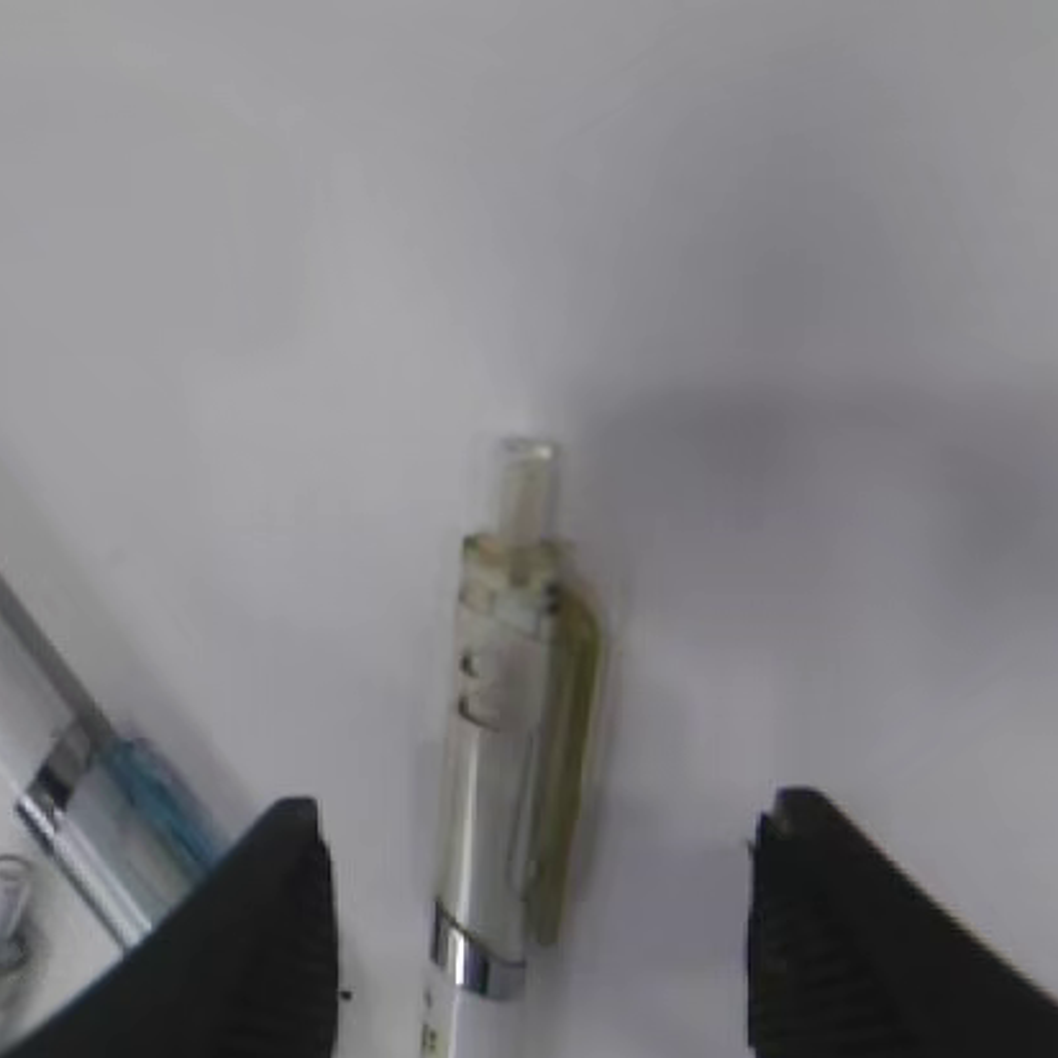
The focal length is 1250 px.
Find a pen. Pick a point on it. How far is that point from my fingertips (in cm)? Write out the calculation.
Where the fingertips would meet: pixel (534, 829), depth ≈ 12.1 cm
Pen: pixel (526, 626), depth ≈ 13.9 cm
Ahead = object depth - fingertip depth = 13.9 - 12.1 = 1.8 cm
Right of the fingertips ≈ -0.1 cm
Down from the fingertips ≈ -1.9 cm
Distance = √(ahead² + right² + down²) = √(1.8² + (-0.1)² + (-1.9)²) = 2.6 cm
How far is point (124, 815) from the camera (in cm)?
14.7
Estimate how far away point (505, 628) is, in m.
0.14
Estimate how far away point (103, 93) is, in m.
0.13
